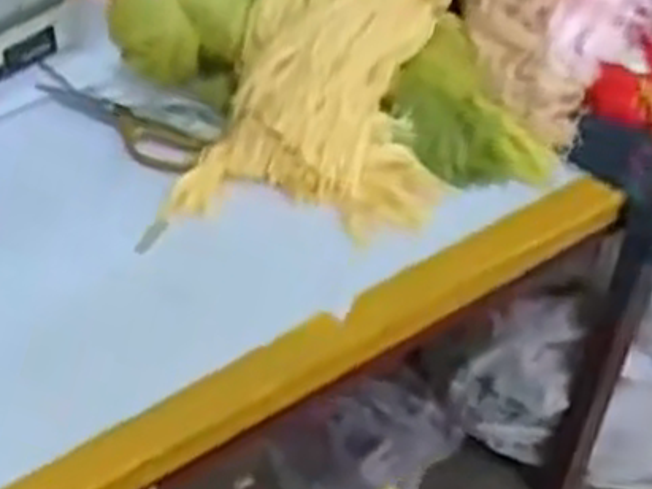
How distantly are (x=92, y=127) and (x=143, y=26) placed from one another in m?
0.12

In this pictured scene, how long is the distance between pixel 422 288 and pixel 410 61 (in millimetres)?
244

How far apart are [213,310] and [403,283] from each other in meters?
0.18

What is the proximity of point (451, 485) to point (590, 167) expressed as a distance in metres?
0.59

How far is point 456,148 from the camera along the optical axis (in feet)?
3.70

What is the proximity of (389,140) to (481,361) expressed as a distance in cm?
45.2

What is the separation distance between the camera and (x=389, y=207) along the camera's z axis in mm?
1114

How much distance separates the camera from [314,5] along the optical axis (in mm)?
1156

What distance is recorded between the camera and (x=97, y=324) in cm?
104.0

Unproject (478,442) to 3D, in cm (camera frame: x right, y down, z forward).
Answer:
(20.5, 26.6, 155.3)

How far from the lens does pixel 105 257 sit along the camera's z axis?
3.508 ft

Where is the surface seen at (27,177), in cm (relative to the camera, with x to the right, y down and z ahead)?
(-28.3, -6.3, 110.6)

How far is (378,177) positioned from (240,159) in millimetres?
133

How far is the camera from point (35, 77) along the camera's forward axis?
121.4 cm

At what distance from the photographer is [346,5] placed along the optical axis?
1.14 metres

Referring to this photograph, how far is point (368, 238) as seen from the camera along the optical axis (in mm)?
1103

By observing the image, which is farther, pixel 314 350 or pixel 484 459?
pixel 484 459

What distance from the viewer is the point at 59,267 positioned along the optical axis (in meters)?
1.06

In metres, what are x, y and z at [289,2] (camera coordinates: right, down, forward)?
(-0.036, -0.235, 1.160)
